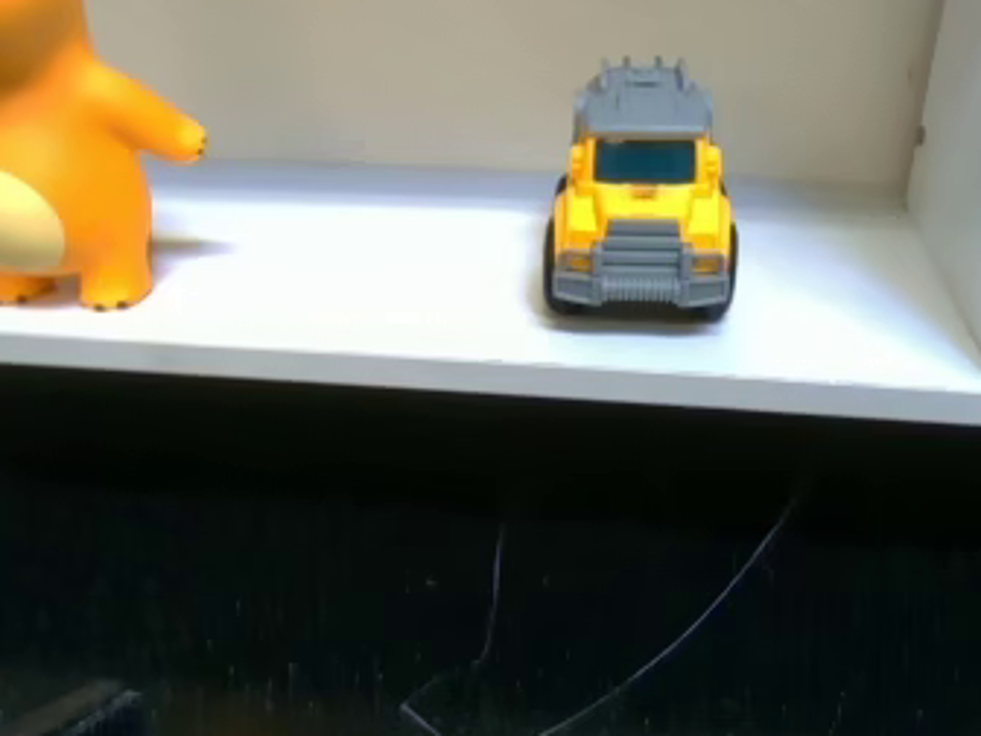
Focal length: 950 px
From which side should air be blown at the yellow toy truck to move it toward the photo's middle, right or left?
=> right
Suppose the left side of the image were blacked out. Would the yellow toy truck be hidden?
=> no
